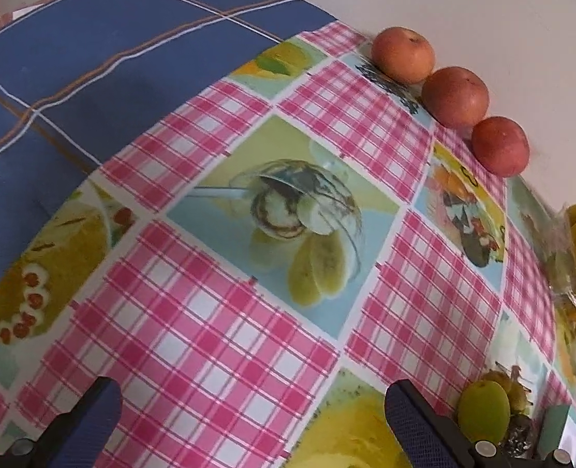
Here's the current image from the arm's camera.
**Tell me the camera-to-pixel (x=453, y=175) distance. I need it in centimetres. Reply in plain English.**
In camera coordinates, pixel (x=453, y=175) has a depth of 27.8 cm.

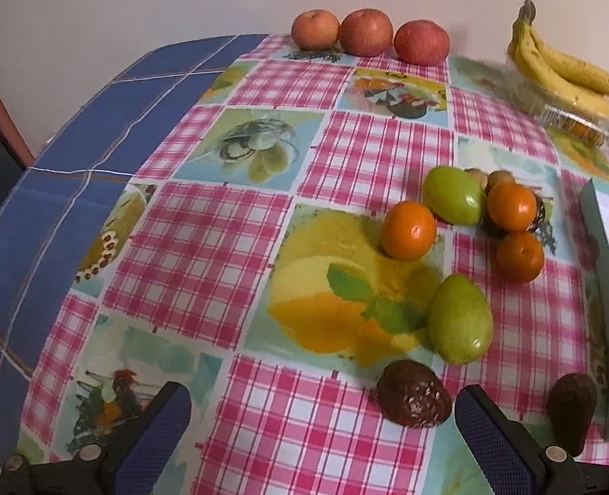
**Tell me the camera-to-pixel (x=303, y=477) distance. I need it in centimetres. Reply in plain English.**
In camera coordinates, pixel (x=303, y=477) has a depth of 14.0 cm.

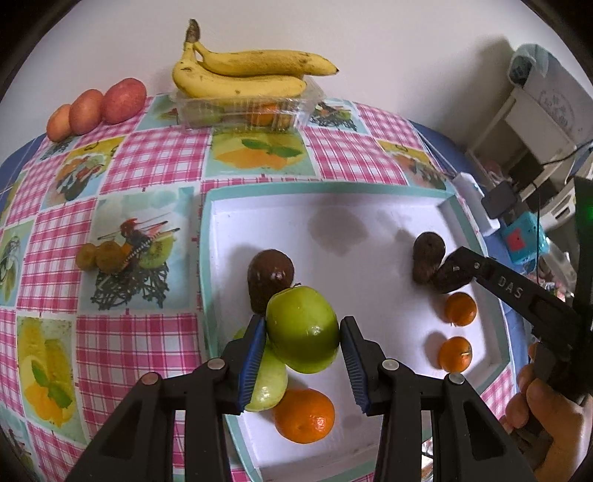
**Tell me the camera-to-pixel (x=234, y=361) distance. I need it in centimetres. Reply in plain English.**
In camera coordinates, pixel (x=234, y=361) has a depth of 7.7 cm.

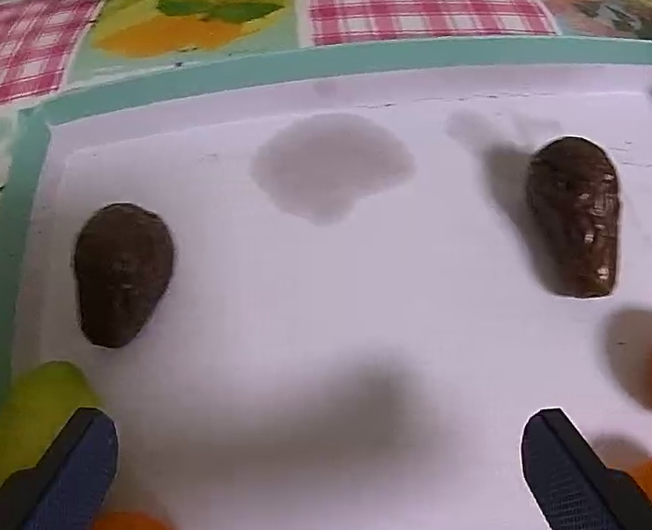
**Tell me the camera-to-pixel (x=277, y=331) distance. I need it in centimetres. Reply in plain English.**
In camera coordinates, pixel (x=277, y=331) has a depth of 17.2 cm.

